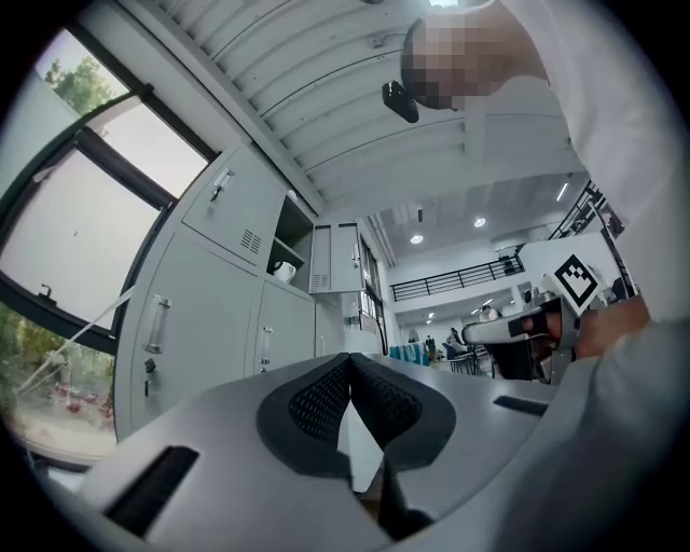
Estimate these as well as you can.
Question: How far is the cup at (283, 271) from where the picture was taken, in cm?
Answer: 61.2 centimetres.

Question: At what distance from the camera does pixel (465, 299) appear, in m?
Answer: 5.712 metres.

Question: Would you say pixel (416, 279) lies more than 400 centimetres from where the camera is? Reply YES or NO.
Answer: YES.

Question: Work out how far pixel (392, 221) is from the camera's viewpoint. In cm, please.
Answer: 517.5 centimetres.

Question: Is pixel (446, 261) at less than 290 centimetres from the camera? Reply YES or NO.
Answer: NO.

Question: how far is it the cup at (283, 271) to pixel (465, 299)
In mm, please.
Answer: 7242 millimetres.

